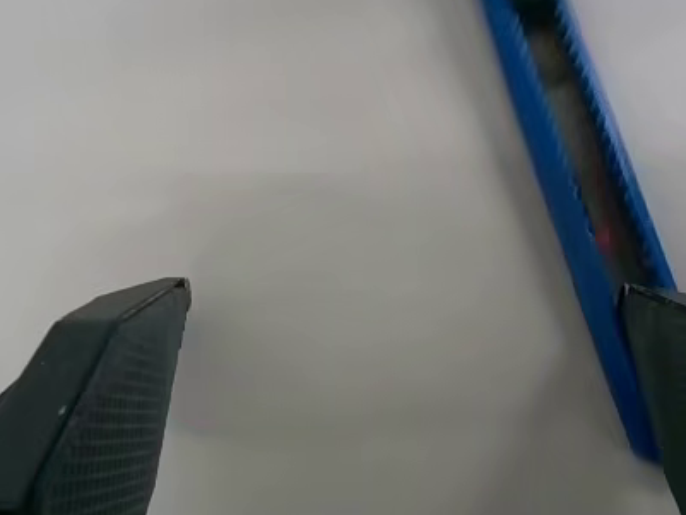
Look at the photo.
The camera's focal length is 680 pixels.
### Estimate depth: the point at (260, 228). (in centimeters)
around 11.6 centimeters

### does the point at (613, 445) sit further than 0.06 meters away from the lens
yep

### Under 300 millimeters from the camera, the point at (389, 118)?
yep

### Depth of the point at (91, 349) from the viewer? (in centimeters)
around 7.1 centimeters

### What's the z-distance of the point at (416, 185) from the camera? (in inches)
around 4.6 inches

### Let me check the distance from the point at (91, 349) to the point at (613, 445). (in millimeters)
around 75 millimeters

